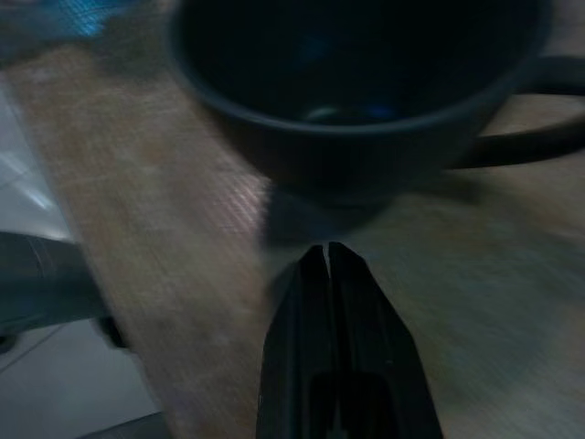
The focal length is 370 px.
Q: The point at (258, 194) or the point at (405, 351), farther from camera? Format: JSON
A: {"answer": "point at (258, 194)"}
Q: How far from the point at (460, 208) is the point at (472, 191)? In cm, please. Format: JSON
A: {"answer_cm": 0.8}
Q: i need the depth for the point at (363, 243)
In cm, please. Format: JSON
A: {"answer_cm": 13.2}
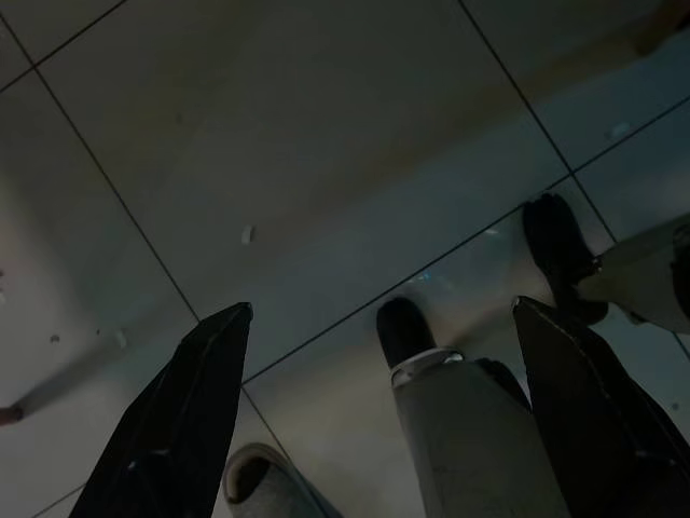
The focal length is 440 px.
Q: How far from the point at (260, 461) is the point at (568, 297)? In cm, please. Format: JSON
A: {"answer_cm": 51.4}
Q: i need the depth for the point at (260, 461)
In cm, please. Format: JSON
A: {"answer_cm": 65.9}
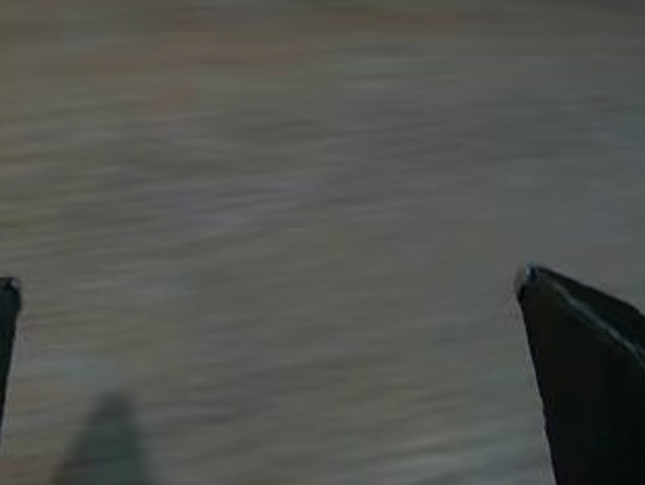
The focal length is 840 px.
Q: How far from the point at (85, 132) is the point at (138, 148)? In cm, please. Format: JSON
A: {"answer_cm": 1.3}
Q: i need the depth for the point at (159, 185)
In cm, please. Format: JSON
A: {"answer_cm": 17.5}
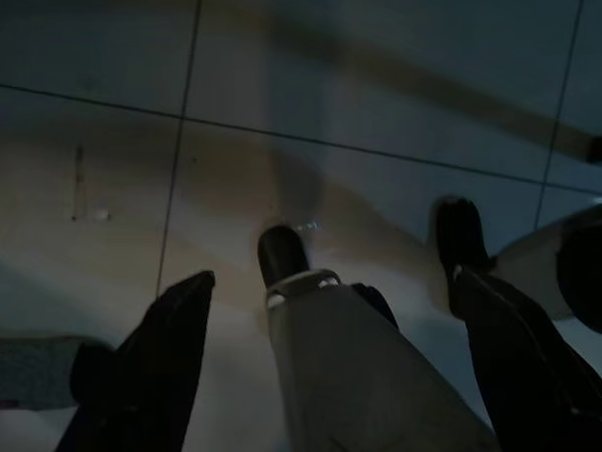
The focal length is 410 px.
Q: How far from the point at (309, 226) is the point at (75, 153)? In cm, please. Format: JSON
A: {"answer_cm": 34.5}
Q: i need the depth for the point at (468, 180)
In cm, please. Format: JSON
A: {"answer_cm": 63.7}
